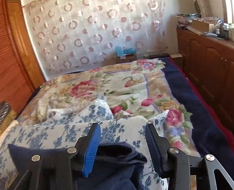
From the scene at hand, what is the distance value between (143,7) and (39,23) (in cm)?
163.9

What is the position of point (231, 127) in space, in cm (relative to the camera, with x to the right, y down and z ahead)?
(104.9, 30.3, 81.6)

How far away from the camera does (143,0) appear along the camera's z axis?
1437 mm

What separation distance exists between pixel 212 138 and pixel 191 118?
162 millimetres

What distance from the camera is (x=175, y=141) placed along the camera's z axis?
18.81 inches

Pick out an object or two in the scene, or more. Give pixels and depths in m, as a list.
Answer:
- wooden cabinet [215, 70]: 1.009 m
- navy blanket [195, 110]: 0.598 m
- pink-floral quilt [123, 86]: 0.994 m

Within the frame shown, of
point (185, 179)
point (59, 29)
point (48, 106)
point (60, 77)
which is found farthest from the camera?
point (59, 29)

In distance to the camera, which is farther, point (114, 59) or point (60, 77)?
point (114, 59)

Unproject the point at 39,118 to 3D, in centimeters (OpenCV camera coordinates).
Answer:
(-58.2, 17.0, 84.7)

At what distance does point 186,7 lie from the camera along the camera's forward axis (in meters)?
1.422

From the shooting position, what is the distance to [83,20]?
64.42 inches

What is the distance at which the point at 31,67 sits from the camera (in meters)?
1.841

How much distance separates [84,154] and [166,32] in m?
2.016

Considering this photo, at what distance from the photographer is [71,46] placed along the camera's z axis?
1.866 metres

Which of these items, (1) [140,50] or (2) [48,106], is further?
(1) [140,50]

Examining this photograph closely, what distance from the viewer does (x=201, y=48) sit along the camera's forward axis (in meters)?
1.178

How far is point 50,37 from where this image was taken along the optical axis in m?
1.774

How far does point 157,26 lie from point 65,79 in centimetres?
143.4
